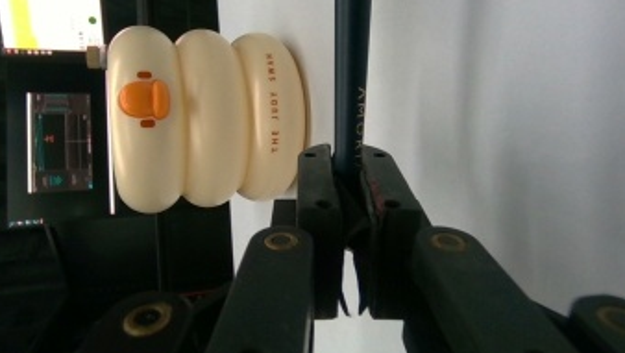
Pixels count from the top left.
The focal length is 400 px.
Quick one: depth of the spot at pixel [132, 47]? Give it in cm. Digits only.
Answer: 18.8
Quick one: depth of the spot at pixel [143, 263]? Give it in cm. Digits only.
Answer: 151.6
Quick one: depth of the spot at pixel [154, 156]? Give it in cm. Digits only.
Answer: 18.6
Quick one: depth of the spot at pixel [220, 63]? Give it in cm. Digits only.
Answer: 19.8
